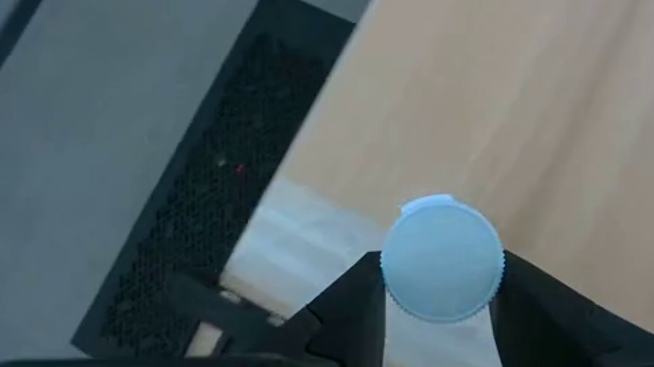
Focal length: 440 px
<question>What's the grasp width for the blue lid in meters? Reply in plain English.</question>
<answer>Something like 0.025 m.</answer>
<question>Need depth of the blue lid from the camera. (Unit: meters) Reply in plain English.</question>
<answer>0.091 m.</answer>
